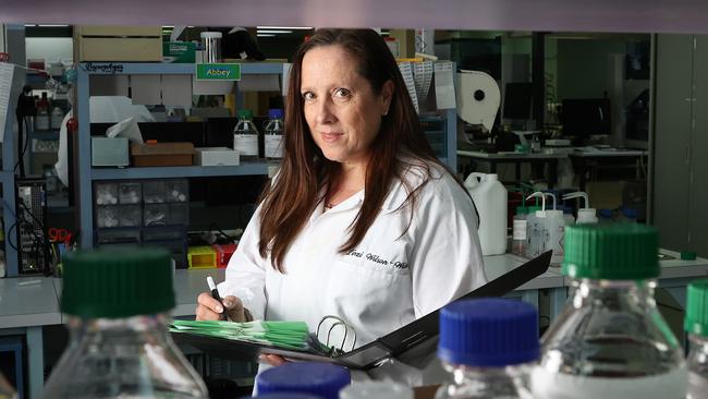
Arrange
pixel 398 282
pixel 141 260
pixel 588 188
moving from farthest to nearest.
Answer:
pixel 588 188 → pixel 398 282 → pixel 141 260

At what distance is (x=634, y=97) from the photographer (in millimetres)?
9633

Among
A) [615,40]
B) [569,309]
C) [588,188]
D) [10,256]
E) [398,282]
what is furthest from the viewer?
[615,40]

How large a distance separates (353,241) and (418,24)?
996mm

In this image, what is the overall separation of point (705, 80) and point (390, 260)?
522 centimetres

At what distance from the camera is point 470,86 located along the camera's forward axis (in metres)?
3.97

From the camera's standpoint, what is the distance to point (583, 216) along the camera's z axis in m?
3.46

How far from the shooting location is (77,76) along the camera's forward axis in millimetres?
3480

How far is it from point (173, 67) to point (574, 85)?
853 cm

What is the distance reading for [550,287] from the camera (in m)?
3.35

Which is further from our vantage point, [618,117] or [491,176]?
[618,117]

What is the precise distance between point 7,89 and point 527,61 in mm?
8194

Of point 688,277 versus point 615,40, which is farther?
point 615,40

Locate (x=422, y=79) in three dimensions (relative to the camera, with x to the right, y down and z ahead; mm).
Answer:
(296, -524, 3902)

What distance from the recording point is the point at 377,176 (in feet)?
6.32

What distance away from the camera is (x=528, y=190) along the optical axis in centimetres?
520

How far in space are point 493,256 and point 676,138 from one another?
11.3ft

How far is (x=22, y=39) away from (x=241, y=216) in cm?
138

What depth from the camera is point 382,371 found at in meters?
1.41

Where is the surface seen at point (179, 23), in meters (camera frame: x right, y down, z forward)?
(-0.17, -0.17, 0.85)

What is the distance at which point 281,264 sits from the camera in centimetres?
195

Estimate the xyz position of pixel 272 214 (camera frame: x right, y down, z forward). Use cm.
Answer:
(-18, 3, 203)

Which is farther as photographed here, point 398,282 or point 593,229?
point 398,282
